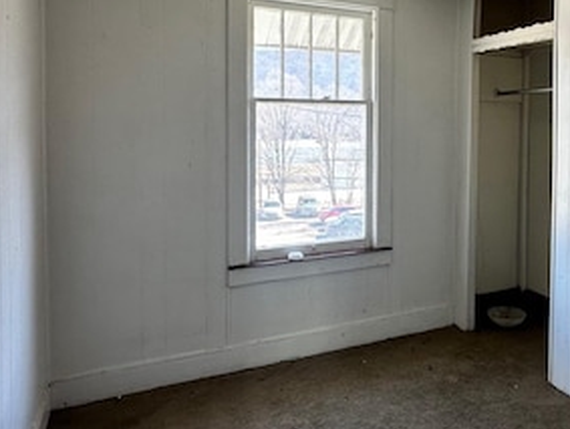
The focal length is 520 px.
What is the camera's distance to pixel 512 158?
3831 millimetres

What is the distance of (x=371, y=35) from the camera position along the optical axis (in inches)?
125

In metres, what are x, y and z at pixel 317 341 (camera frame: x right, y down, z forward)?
(0.24, 0.75, 3.38)

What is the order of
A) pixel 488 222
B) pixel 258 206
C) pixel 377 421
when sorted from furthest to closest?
1. pixel 488 222
2. pixel 258 206
3. pixel 377 421

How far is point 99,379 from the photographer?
3050 millimetres

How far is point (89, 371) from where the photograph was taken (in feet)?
9.95

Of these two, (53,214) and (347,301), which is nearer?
(53,214)

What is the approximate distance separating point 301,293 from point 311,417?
2.51ft

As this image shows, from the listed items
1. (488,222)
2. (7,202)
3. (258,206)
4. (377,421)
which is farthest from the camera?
(488,222)

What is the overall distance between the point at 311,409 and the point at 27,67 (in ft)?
6.67

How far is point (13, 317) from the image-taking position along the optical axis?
2145 millimetres

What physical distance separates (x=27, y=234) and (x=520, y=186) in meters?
3.24

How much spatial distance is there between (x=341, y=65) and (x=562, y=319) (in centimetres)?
196

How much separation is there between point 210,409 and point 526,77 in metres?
3.14

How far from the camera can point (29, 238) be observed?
2445mm

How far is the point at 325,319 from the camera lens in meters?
3.38

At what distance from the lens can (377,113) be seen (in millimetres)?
3229

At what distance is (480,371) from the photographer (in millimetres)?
3007

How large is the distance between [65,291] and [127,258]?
1.00ft

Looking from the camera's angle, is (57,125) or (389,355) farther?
(389,355)

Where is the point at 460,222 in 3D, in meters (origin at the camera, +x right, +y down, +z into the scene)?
(1.23, 0.05, 3.49)

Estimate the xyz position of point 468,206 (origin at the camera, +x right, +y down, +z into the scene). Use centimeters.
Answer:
(126, -6, 338)

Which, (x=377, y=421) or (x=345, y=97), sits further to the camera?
(x=345, y=97)
